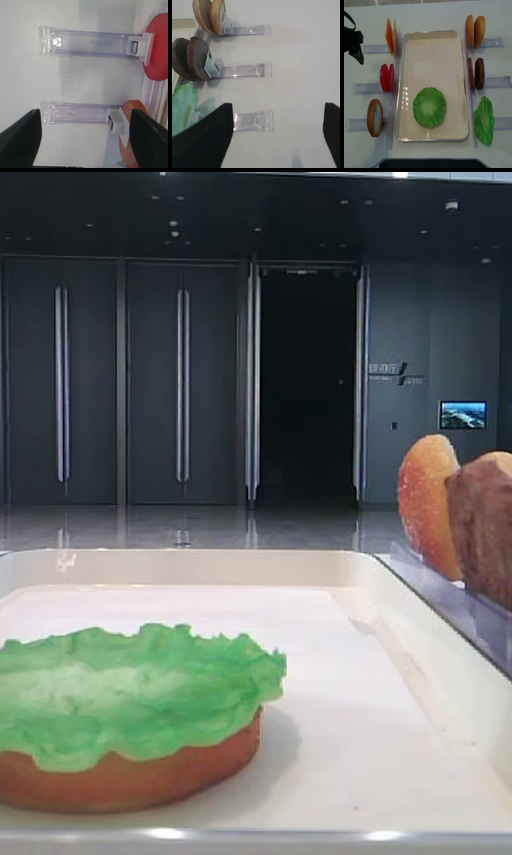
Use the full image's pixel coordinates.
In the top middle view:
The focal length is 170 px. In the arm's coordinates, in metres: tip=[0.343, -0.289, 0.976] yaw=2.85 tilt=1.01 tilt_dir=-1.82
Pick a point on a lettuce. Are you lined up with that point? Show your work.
Lettuce: at (181, 108)
Going straight down, the gripper lands at: (283, 164)
Error right in the image ≈ -0.147 m
Error up in the image ≈ 0.061 m
Image right, in the arm's axes = (cos(yaw), sin(yaw)) = (cos(2.85), sin(2.85)) = (-0.958, 0.287)
Image up, in the arm's axes = (-sin(yaw), cos(yaw)) = (-0.287, -0.958)
Move = error right × image right + error up × image up = -0.147 × (-0.958, 0.287) + 0.061 × (-0.287, -0.958) = (0.123, -0.101) m
Goal = tip + move = (0.343, -0.289) + (0.123, -0.101) = (0.466, -0.390) m
Length of the move = √(0.123² + (-0.101)²) = 0.159 m
Lined up (within 0.02 m)? 0.159 ≥ 0.02, so no
